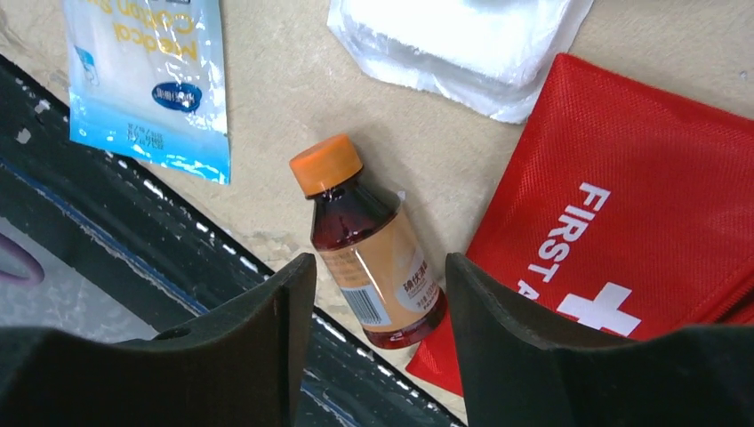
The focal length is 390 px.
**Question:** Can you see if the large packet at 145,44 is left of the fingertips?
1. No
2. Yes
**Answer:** 2. Yes

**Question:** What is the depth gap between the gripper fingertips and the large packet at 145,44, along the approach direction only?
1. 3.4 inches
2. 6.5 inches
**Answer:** 1. 3.4 inches

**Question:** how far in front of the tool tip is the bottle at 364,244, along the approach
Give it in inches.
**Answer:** 0.4 inches.

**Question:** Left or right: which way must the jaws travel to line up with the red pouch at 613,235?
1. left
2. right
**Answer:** 2. right

